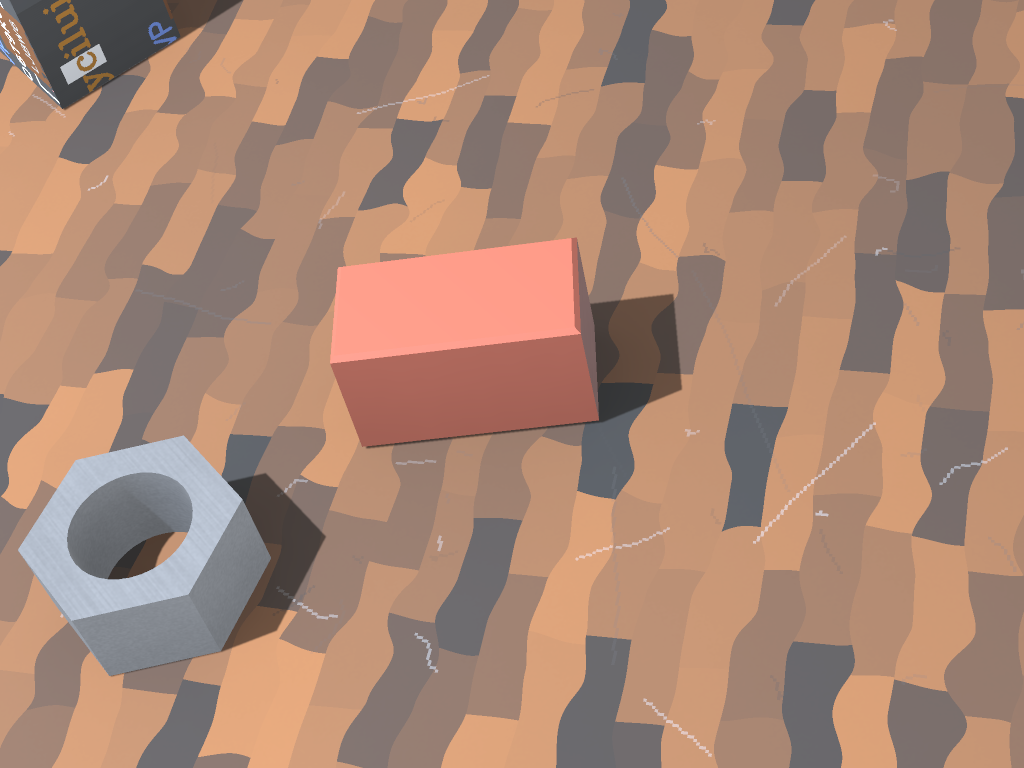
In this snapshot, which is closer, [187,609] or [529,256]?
[187,609]

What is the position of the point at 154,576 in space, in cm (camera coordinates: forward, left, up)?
(32.0, 6.7, -3.6)

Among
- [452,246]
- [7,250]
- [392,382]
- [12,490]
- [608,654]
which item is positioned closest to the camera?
[608,654]

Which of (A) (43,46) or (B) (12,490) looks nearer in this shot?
(B) (12,490)

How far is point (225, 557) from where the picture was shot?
1.071ft

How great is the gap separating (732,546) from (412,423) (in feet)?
0.231

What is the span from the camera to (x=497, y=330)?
0.334 meters

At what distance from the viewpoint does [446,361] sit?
337mm

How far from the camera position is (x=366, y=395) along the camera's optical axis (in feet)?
1.130

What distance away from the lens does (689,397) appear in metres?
0.352

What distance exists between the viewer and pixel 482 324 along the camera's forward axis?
13.20 inches

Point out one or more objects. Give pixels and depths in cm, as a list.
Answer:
- nut (127,516): 34.6 cm

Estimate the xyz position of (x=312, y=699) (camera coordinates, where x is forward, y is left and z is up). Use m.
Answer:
(0.321, 0.037, -0.059)

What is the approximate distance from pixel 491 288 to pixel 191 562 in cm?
7.9

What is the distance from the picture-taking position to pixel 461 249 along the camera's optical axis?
0.391 m

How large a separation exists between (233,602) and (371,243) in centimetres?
10.1

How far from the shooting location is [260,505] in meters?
0.353

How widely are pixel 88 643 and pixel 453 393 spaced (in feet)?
0.279
